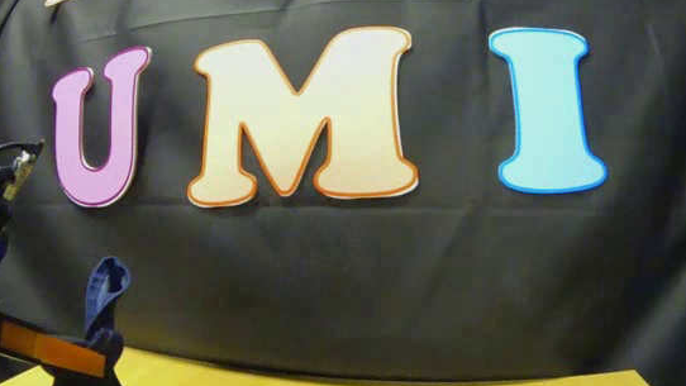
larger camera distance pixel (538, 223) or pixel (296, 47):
pixel (296, 47)
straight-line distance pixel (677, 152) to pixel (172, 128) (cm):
89.2
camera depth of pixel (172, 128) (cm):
68.5
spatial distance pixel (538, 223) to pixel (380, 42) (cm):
42.5
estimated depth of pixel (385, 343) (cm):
63.1
